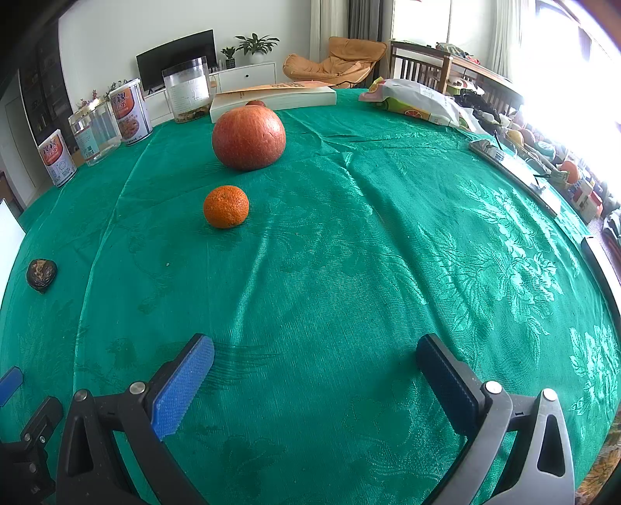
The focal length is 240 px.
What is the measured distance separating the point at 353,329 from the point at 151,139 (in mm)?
418

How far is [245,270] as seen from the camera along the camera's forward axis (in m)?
0.137

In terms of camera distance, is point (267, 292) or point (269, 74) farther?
point (269, 74)

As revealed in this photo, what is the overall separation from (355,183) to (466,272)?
0.111m

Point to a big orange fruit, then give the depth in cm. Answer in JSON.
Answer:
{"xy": [248, 138], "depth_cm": 16.8}

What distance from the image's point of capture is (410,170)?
0.204 meters

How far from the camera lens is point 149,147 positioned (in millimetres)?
271

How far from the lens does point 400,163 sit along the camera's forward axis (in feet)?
0.692

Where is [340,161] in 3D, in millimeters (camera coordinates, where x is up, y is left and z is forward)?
(100, -25, 209)

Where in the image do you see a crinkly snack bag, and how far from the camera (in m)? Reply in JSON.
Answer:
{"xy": [418, 102], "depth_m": 0.279}

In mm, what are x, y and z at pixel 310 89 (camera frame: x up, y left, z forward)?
(291, 6, 313)

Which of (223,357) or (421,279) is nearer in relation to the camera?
(223,357)

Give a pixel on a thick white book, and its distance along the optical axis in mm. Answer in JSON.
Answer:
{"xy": [271, 98], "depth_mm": 295}

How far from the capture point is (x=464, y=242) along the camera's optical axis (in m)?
0.150

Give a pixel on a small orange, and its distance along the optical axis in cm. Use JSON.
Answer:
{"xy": [226, 206], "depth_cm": 14.2}

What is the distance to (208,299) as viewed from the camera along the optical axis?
12.6cm

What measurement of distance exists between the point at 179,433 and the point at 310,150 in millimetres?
250

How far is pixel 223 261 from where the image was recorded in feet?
0.462

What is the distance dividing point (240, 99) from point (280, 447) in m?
0.418

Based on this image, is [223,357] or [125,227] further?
[125,227]

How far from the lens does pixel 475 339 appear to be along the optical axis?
4.27 inches
